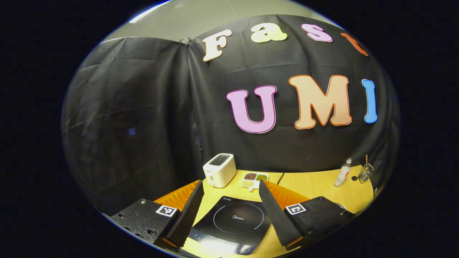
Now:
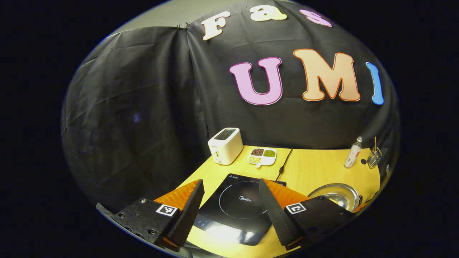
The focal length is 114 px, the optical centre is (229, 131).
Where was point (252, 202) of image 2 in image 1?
[244, 220]
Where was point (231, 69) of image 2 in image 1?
[227, 96]
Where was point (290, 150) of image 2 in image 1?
[282, 174]
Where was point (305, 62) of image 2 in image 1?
[299, 90]
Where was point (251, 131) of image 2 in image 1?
[245, 157]
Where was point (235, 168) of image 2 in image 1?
[228, 191]
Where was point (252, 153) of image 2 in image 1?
[245, 177]
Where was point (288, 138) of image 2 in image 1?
[280, 162]
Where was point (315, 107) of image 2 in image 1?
[307, 133]
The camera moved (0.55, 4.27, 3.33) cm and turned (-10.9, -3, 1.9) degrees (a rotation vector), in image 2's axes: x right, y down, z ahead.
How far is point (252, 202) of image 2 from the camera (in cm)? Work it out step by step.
Same point in image 1: (244, 220)
Lens distortion: too large to triangulate
Estimated depth ≈ 32.0 cm
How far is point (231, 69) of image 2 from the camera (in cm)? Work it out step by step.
Same point in image 1: (227, 96)
Lens distortion: too large to triangulate
Estimated depth ≈ 58.4 cm
